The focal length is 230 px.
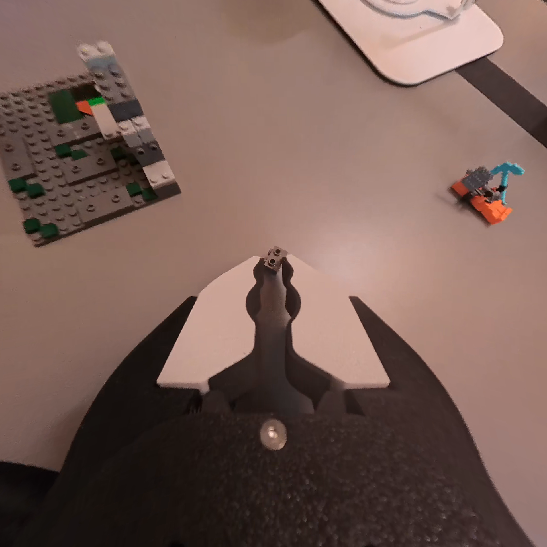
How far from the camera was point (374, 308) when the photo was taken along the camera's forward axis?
0.520 feet

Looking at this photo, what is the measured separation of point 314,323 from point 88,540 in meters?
0.068

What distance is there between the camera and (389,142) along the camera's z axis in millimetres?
198

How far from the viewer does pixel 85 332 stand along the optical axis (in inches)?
5.41

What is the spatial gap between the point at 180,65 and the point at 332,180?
16.6 cm

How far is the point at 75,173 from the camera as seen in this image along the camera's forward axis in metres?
0.158

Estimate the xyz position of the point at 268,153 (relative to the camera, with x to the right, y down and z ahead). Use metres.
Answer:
(-0.004, -0.095, 0.183)

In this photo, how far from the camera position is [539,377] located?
156 mm

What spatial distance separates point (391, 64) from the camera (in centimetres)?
21.7

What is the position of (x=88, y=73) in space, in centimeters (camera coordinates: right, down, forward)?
(-14.9, -16.2, 18.5)

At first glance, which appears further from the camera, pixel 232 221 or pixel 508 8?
pixel 508 8

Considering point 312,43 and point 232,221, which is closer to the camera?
point 232,221

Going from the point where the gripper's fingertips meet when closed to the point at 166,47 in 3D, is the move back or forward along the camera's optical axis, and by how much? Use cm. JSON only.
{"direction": "forward", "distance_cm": 5.7}

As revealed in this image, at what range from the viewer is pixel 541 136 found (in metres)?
0.217

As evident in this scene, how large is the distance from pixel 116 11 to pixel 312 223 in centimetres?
26.3

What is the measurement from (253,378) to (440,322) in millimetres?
150

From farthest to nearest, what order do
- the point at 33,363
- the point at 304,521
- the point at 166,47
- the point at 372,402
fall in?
the point at 166,47, the point at 33,363, the point at 372,402, the point at 304,521

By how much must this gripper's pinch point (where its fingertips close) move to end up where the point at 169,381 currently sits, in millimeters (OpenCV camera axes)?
(-29, 39, -80)

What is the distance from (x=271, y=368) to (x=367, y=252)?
0.347ft

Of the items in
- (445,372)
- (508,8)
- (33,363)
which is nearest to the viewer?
(33,363)

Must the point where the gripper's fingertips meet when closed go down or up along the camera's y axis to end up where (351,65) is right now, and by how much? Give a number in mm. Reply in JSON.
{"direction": "up", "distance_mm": 189}

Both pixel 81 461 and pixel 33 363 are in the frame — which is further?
pixel 33 363

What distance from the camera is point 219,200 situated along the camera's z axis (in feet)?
0.552

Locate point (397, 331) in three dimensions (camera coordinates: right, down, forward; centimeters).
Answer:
(8.4, 4.0, 15.6)

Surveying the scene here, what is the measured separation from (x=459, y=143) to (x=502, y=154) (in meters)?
0.041

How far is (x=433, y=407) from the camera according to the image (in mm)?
58

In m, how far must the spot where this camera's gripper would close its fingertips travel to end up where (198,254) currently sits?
0.053
